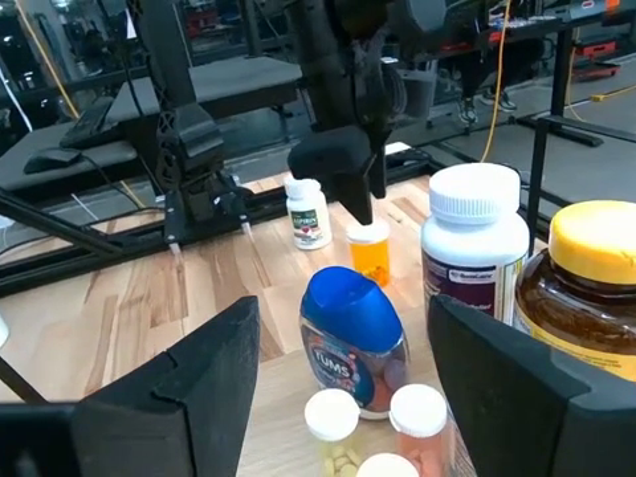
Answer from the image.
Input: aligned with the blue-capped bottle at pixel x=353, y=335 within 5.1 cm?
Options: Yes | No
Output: No
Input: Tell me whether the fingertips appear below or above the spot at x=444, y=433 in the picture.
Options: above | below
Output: above
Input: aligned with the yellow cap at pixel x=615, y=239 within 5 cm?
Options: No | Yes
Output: No
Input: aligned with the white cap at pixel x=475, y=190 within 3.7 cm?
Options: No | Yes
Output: No
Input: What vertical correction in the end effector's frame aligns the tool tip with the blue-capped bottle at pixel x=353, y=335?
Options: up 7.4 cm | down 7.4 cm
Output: down 7.4 cm
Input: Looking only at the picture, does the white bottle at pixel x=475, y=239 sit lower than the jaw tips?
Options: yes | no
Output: no
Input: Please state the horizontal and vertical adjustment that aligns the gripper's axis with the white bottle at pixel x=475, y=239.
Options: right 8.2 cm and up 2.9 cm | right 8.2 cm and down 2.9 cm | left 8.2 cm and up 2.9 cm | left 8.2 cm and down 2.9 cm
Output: right 8.2 cm and down 2.9 cm
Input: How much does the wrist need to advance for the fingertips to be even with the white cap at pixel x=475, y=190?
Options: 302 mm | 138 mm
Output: 138 mm
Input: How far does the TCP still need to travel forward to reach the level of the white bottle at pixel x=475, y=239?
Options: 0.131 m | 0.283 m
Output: 0.131 m
